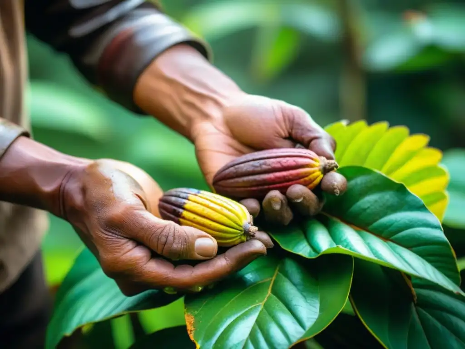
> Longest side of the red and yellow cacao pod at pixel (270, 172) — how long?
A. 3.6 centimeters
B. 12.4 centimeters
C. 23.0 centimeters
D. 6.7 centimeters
B
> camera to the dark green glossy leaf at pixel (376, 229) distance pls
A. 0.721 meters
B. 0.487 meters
A
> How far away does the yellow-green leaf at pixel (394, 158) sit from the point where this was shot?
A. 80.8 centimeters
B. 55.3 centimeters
A
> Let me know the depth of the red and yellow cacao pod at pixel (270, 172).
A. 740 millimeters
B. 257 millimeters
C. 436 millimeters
A
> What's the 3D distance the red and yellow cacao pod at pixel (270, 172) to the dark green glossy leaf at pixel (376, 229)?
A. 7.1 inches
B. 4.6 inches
B
